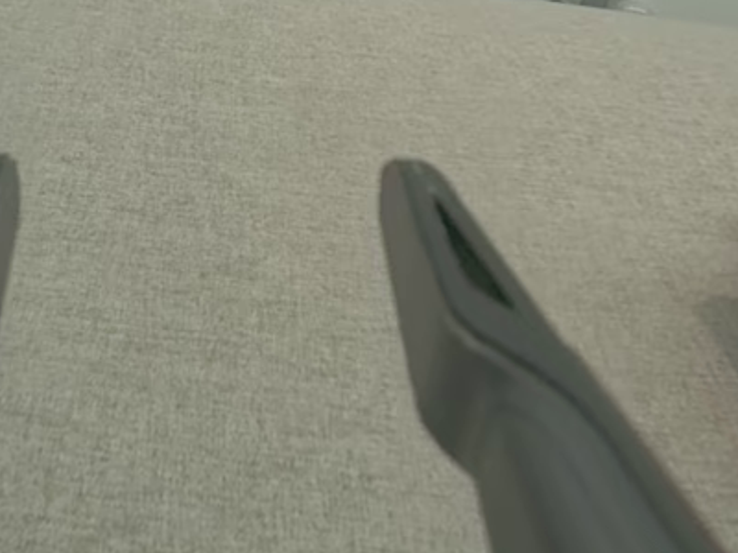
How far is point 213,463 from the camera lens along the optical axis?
195 millimetres

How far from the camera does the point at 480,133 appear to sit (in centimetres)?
30.7

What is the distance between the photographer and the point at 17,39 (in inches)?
11.43

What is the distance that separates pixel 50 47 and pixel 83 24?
0.88 inches

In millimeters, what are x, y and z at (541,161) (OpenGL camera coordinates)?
(54, 38, -302)

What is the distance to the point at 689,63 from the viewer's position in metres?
0.392

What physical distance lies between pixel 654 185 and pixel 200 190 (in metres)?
0.146

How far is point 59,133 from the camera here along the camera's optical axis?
0.840 ft

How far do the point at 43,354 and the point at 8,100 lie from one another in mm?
103

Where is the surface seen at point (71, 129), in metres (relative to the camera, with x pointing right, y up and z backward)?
(-0.089, 0.043, -0.258)

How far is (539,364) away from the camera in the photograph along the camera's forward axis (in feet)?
0.270

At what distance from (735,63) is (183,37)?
23.2 cm

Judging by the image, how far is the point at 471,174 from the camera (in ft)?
0.947

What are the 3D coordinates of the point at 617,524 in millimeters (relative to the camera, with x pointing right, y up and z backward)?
(17, -17, -72)

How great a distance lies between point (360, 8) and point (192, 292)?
192 millimetres

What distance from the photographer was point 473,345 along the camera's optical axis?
0.084m

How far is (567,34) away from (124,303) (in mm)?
251

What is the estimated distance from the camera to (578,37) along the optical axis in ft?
1.300
